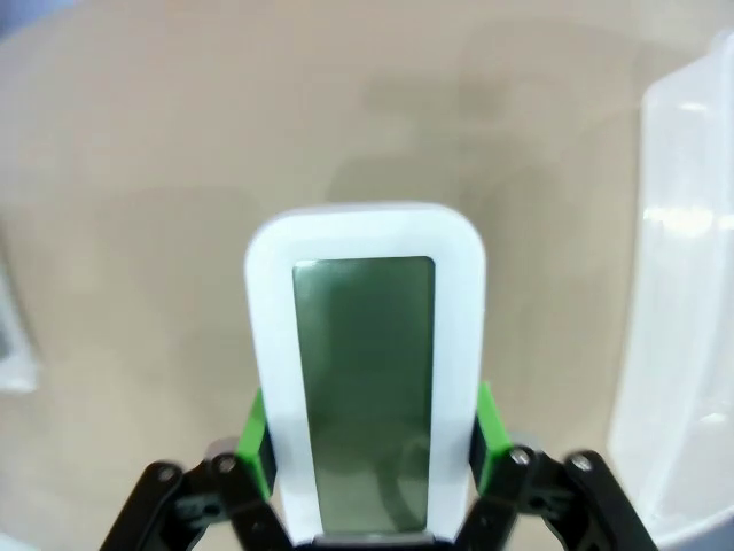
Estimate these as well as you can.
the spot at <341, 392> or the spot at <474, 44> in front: the spot at <341, 392>
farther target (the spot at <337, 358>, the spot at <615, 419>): the spot at <615, 419>
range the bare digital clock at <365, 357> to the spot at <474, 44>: 208mm
